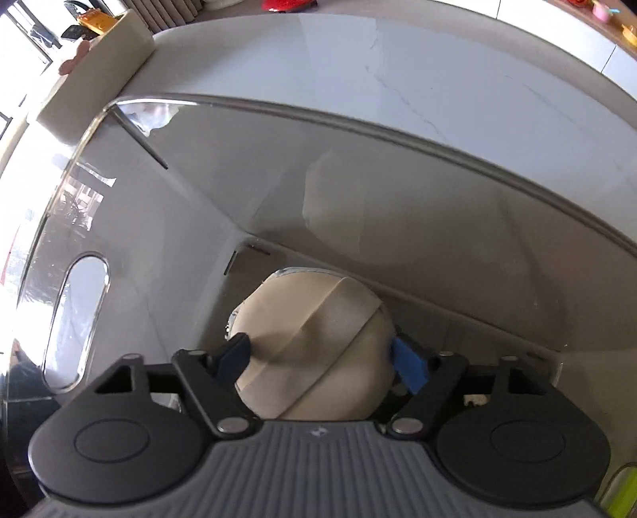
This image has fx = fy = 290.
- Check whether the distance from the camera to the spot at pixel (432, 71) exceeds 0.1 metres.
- Yes.
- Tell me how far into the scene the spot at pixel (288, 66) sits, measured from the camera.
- It's roughly 0.295 metres from the lens.
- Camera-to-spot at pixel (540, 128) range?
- It's 0.235 metres away.
